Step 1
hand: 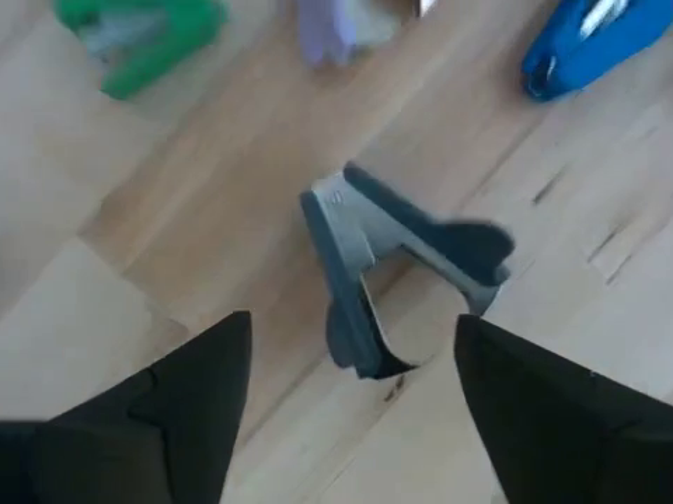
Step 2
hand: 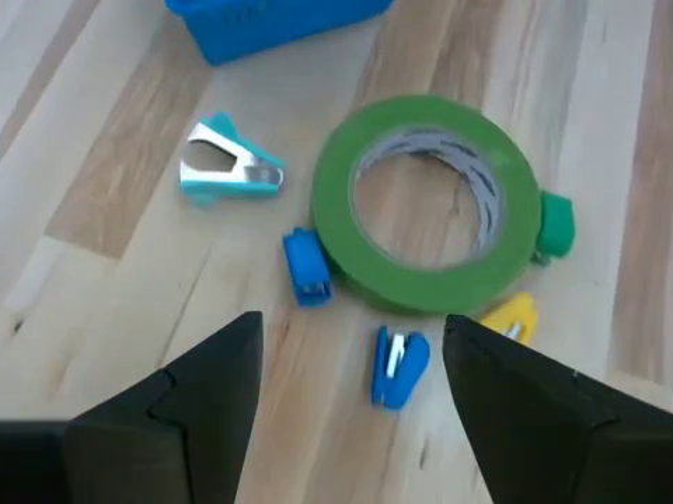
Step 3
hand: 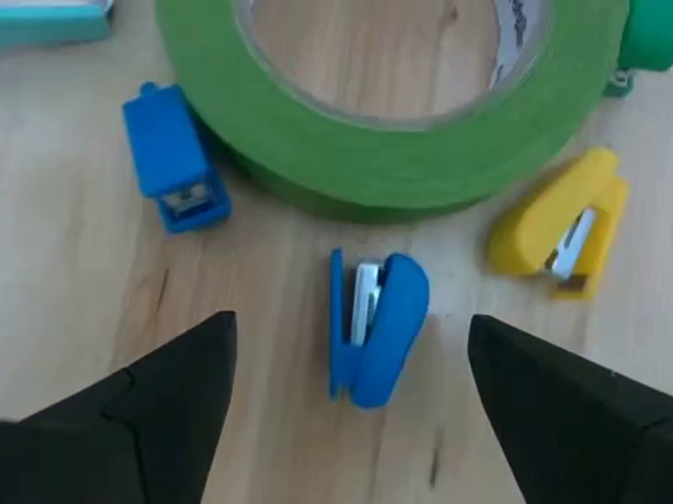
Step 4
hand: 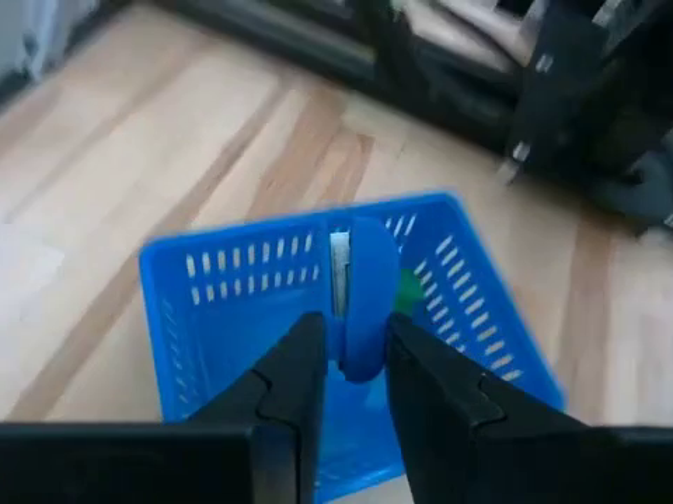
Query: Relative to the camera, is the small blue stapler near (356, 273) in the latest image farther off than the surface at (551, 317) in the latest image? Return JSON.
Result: {"result": false}
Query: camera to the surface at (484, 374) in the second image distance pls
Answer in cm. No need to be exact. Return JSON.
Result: {"result_cm": 9}
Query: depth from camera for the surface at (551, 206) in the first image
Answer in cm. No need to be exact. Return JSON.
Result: {"result_cm": 14}
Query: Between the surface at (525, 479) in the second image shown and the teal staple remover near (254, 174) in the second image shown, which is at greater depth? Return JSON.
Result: {"result": "teal staple remover near (254, 174) in the second image shown"}
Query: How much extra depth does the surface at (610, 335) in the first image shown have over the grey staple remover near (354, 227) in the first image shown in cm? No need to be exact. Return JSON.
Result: {"result_cm": 3}
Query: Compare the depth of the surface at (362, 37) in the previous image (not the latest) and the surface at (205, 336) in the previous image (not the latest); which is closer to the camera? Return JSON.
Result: {"result": "surface at (205, 336) in the previous image (not the latest)"}
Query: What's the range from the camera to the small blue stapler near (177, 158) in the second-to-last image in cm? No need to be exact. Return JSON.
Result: {"result_cm": 11}
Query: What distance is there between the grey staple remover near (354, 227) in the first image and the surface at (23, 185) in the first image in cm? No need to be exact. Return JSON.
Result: {"result_cm": 9}
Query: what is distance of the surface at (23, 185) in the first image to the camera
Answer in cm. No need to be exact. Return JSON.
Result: {"result_cm": 12}
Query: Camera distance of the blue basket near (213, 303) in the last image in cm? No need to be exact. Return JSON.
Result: {"result_cm": 23}
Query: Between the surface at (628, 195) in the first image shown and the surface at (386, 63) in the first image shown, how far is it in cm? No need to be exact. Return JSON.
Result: {"result_cm": 9}
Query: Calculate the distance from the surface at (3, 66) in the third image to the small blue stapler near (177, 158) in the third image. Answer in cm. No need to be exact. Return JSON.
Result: {"result_cm": 7}
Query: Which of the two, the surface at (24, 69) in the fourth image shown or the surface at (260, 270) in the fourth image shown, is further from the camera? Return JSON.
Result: {"result": "surface at (24, 69) in the fourth image shown"}
